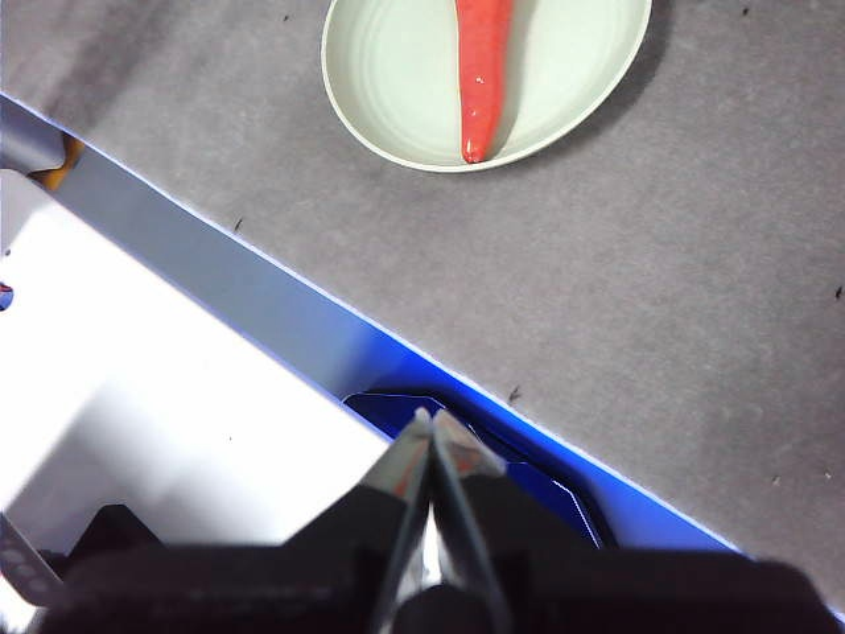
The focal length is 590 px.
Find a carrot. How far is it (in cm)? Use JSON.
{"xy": [489, 93], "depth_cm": 33.6}
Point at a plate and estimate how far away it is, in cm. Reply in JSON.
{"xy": [388, 49], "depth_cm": 39.8}
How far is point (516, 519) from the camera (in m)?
0.09
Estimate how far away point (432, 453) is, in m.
0.11
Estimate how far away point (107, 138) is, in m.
0.46
